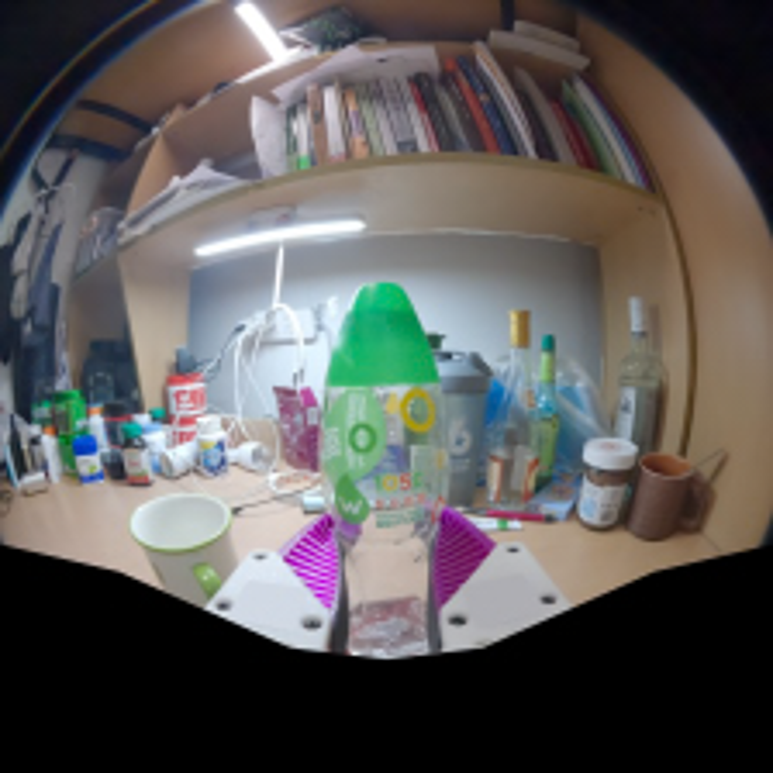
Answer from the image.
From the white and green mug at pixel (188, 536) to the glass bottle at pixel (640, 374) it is 23.6 inches.
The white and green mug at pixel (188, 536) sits 8.5 inches from the camera.
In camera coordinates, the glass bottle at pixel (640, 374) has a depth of 12.8 inches.
